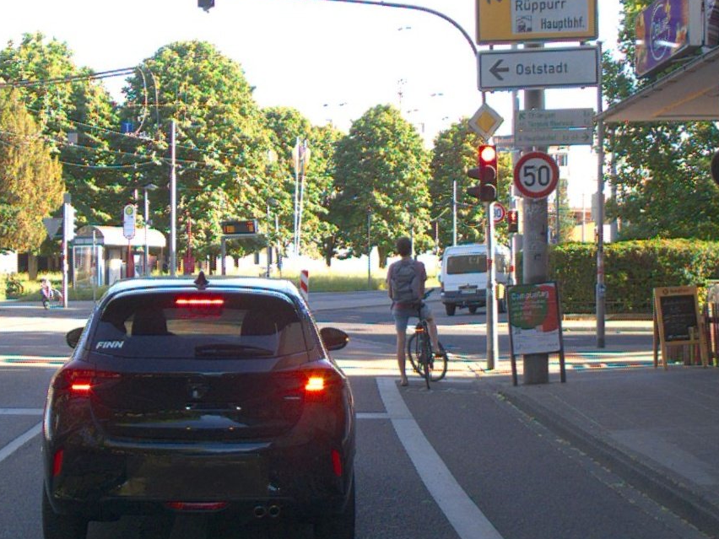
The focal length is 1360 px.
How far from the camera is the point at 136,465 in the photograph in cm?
684

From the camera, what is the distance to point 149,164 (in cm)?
7423

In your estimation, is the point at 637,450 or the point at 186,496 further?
the point at 637,450

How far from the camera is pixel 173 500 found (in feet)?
22.2

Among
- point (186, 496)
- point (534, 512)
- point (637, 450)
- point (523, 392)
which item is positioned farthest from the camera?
point (523, 392)

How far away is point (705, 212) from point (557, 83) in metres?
23.2

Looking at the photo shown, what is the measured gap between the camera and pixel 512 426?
13.4 meters

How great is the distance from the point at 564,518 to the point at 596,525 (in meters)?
0.23

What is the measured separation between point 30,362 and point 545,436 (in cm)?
1074

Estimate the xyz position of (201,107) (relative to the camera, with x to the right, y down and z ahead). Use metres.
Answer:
(-8.75, -8.54, 74.74)

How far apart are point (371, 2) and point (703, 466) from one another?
40.5 feet

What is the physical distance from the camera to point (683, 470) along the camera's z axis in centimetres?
970

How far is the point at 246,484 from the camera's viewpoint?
682cm

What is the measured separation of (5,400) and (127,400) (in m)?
8.46

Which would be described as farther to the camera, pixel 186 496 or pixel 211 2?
pixel 211 2

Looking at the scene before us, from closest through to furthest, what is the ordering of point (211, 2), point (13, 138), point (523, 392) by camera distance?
point (523, 392), point (211, 2), point (13, 138)

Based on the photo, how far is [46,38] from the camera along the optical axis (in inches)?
2973

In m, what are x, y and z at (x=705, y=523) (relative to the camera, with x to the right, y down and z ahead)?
(2.08, 1.46, 8.41)

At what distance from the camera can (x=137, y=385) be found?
6.88 metres

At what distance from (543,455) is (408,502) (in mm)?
2604

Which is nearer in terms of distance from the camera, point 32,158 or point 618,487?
point 618,487

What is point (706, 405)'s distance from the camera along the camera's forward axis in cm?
1357

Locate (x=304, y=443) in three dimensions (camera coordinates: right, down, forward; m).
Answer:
(-0.28, 0.84, 6.93)
